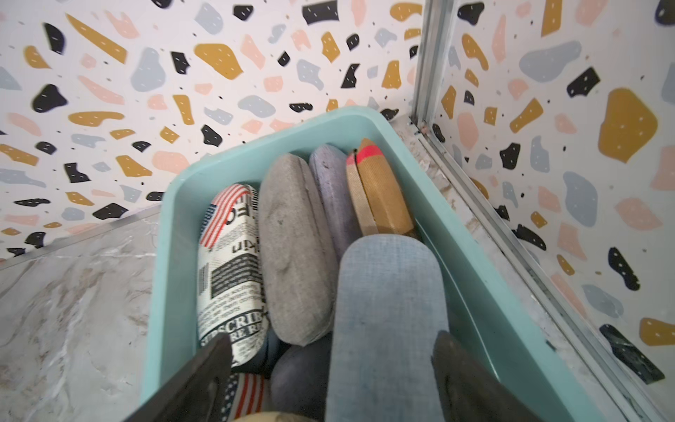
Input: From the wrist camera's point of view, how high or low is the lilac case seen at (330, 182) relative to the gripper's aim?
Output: Up 0.5 inches.
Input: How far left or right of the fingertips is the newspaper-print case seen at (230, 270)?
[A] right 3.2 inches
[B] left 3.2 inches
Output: [B]
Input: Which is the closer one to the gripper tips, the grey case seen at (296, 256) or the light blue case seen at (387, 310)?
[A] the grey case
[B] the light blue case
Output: [B]
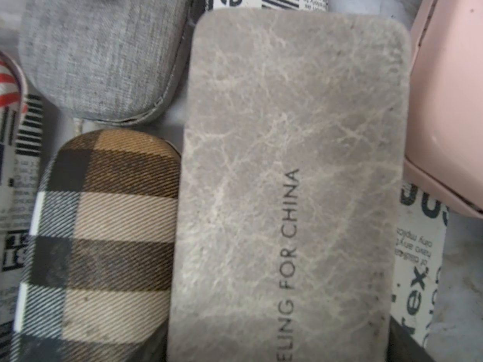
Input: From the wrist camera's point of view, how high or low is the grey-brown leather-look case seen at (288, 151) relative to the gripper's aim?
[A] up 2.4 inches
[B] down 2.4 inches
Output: [A]
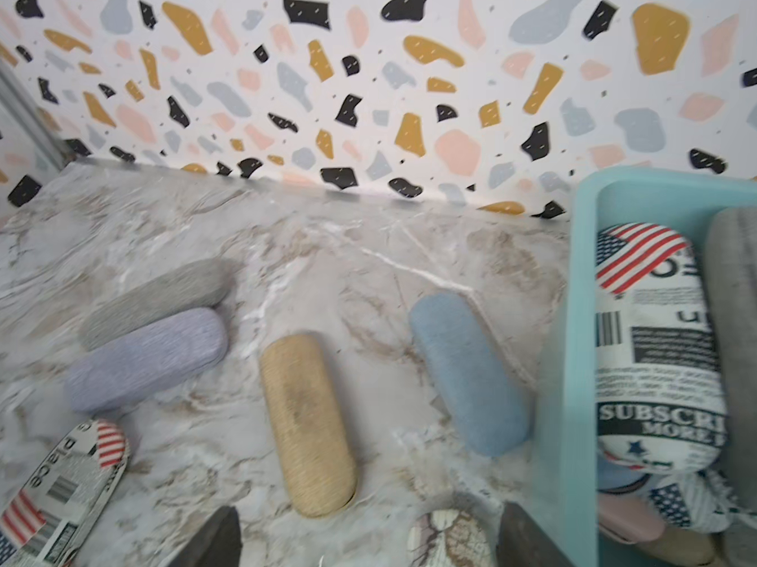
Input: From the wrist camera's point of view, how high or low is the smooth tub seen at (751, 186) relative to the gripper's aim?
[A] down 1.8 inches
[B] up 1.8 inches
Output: [B]
